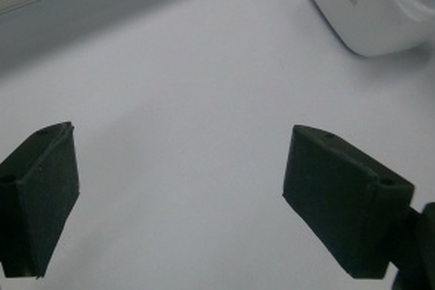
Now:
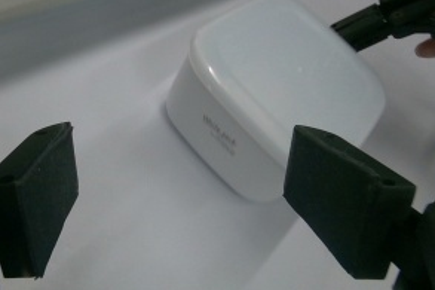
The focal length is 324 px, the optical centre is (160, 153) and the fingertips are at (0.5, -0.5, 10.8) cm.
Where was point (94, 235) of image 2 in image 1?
[95, 231]
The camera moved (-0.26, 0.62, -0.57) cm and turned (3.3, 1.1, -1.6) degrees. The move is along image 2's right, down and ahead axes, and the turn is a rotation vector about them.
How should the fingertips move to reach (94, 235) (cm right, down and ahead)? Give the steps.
Same point in image 1: (95, 231)
Lens distortion: small
Without the rotation = (95, 231) rotated by (-3.3, -1.1, 1.6) degrees = (85, 249)
Disparity in y = 249 - 235 = 14 px
Pixels from centre = 249 - 153 = 96 px
Depth = (focal length · move down - pixels from centre · move ahead) / disparity = (324 · 0.62 - 96 · (-0.57)) / 14 = (200.88 - (-54.72)) / 14 = 255.6 / 14 = 18.3 cm
Right of the camera = (x - centre x) · depth / focal length = (94 - 160) · 18.3 / 324 = -3.7 cm
Down from the camera = (y - centre y) · depth / focal length = (235 - 153) · 18.3 / 324 = 4.6 cm
From the fingertips = (right, down, depth) - fingertips = (-3.7, 4.6, 18.3) - (0.5, -0.5, 10.8) = (-4.2, 5.1, 7.5) cm
Between the fingers? no
